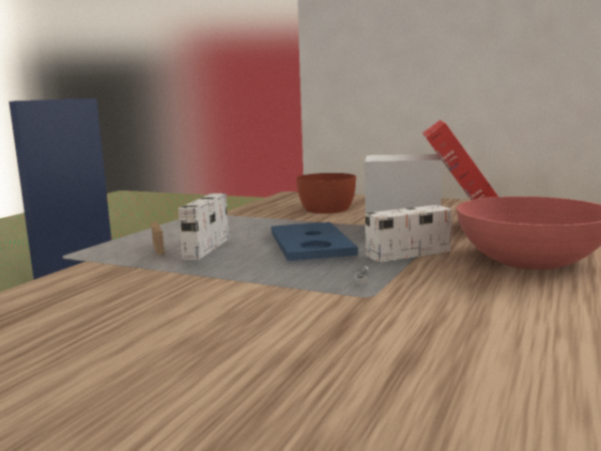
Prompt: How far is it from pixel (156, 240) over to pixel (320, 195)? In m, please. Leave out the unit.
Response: 0.310

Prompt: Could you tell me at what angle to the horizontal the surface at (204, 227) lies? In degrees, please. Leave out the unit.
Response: 90

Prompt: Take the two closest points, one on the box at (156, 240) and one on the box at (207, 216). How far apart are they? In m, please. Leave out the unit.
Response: 0.035

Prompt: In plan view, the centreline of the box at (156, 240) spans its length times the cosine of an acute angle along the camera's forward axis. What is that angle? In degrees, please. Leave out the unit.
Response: 18

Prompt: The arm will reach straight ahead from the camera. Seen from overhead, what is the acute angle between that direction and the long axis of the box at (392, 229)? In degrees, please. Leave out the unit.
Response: 69

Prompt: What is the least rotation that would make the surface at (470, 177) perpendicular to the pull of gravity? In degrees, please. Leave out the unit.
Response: 90

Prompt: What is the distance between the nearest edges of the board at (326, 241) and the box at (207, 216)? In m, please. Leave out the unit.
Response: 0.063

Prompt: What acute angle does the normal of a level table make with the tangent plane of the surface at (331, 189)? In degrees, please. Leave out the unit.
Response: 4

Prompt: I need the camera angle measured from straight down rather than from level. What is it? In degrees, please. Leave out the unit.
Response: 77

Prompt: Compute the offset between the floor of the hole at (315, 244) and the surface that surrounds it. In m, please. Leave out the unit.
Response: 0.007

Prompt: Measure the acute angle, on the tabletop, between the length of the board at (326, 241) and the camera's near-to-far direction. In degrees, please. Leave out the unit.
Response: 10

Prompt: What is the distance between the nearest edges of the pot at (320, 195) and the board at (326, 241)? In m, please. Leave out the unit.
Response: 0.102

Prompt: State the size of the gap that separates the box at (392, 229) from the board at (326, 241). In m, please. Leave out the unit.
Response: 0.011

